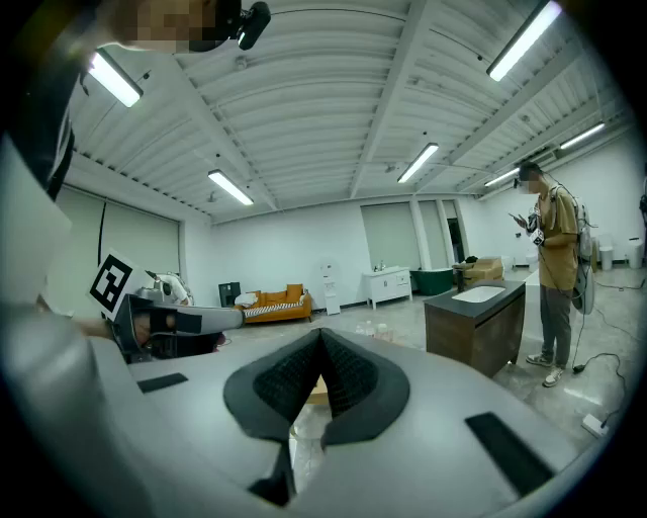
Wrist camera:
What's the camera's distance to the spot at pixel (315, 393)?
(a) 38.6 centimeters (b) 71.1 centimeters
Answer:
(b) 71.1 centimeters
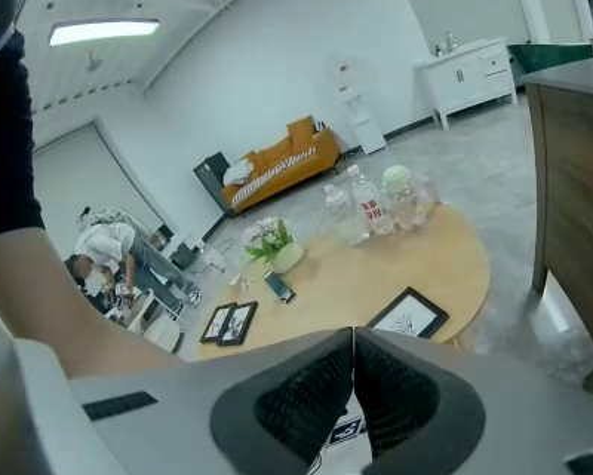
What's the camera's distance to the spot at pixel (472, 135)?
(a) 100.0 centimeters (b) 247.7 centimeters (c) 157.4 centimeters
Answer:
(c) 157.4 centimeters
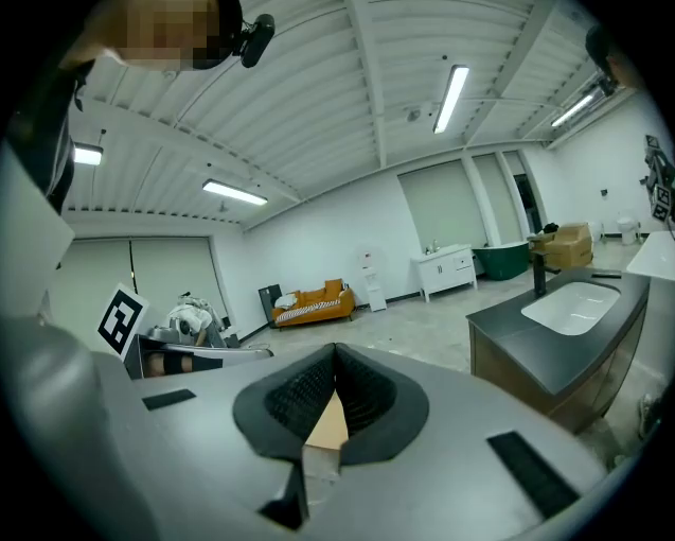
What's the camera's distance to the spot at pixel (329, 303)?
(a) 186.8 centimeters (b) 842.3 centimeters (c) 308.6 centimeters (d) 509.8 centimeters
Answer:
(c) 308.6 centimeters
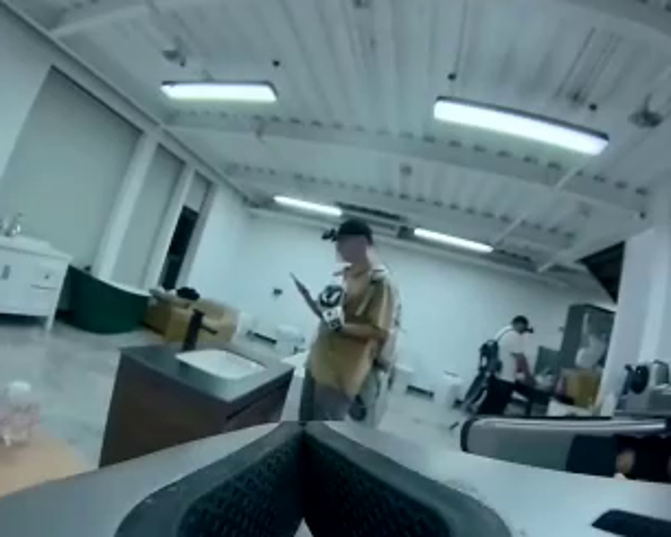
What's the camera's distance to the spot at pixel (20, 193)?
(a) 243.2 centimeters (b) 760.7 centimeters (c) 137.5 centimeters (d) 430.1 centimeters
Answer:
(a) 243.2 centimeters
